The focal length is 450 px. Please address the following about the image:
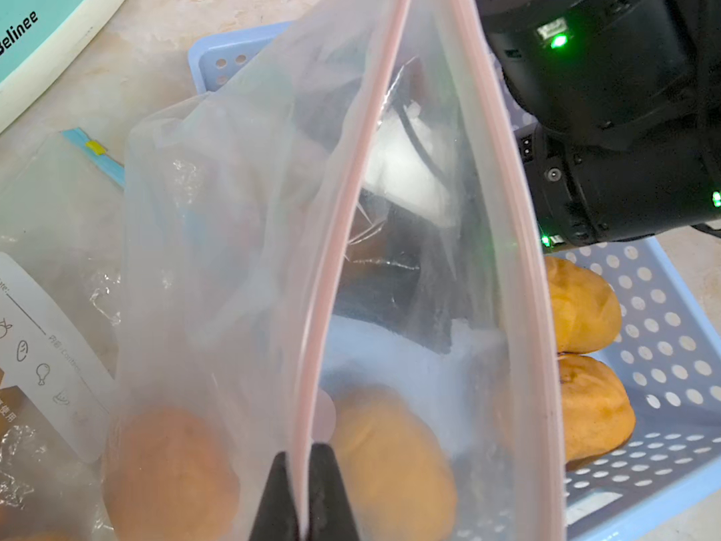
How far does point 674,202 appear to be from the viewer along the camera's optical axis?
0.173m

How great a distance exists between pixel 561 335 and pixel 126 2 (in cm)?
44.2

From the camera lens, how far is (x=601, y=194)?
183 millimetres

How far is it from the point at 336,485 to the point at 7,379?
0.746 feet

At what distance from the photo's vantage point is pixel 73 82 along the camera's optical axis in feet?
1.090

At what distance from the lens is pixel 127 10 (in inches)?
14.44

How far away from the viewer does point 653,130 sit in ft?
0.537

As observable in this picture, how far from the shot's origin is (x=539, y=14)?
5.17 inches

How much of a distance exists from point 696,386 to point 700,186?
20.1 centimetres

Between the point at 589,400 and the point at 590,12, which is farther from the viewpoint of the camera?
the point at 589,400

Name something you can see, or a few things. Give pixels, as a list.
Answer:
- clear zipper bag [240,229]

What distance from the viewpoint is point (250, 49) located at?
0.297m

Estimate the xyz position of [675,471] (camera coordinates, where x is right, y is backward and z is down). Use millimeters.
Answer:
(165, -279, 99)

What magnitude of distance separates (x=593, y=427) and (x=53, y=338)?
31.5cm

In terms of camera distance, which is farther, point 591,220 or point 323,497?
point 591,220

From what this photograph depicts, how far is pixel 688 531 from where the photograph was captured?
0.353m

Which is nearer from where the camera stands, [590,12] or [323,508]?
[323,508]

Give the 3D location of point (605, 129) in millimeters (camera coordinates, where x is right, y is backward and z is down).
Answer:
(79, -157, -45)
